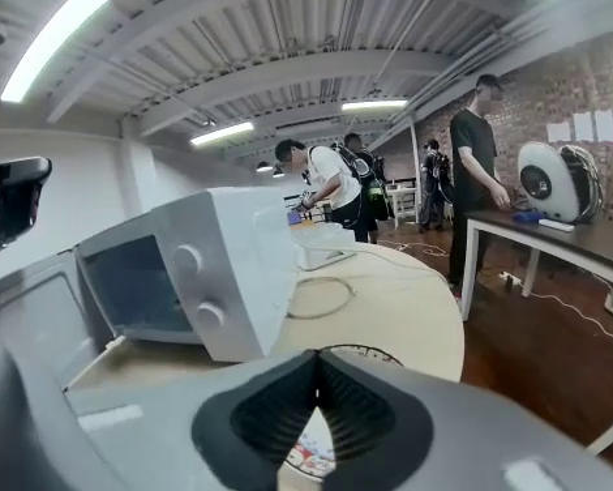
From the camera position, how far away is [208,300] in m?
0.221

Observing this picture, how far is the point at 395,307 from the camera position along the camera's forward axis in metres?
0.335

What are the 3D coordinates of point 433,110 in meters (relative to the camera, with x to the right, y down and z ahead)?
(2.409, -2.658, 3.011)

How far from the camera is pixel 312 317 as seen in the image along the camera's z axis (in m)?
0.357

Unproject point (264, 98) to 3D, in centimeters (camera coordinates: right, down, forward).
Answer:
(-80.0, -271.2, 319.4)

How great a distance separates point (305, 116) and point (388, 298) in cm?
469.5

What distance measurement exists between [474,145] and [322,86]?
3194 mm

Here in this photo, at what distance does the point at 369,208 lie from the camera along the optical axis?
1597mm

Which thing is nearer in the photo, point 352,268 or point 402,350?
point 402,350

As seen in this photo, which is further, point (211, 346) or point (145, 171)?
point (145, 171)

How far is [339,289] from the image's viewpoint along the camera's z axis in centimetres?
44.0

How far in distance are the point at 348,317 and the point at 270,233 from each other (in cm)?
20.6

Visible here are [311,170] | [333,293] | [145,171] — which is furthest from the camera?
[145,171]

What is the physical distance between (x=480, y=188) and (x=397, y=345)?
4.140 ft

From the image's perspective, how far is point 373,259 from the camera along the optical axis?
1.909 feet

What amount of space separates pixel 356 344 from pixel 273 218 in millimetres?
261

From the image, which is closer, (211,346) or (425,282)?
(211,346)

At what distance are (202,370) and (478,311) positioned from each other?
160.0 centimetres

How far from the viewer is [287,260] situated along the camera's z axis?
422 millimetres

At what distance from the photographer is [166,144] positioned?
10.547 ft

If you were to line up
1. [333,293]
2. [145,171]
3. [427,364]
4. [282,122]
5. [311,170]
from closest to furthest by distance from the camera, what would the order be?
[427,364]
[333,293]
[311,170]
[145,171]
[282,122]

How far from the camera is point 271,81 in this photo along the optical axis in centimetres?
224.2

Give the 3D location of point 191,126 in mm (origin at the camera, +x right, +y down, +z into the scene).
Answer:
(-2314, -2402, 3371)
